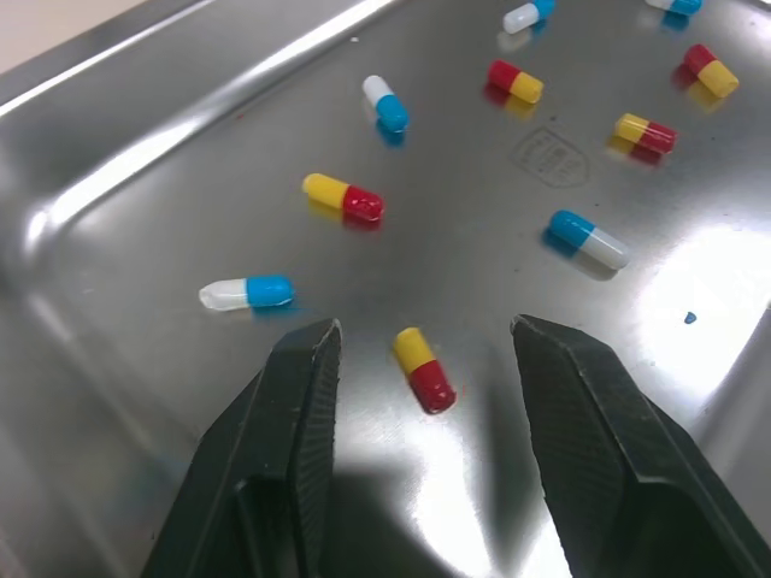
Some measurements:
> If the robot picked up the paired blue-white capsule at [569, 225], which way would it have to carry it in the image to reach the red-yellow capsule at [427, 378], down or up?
down
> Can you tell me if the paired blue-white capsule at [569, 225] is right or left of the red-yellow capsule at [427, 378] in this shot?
right
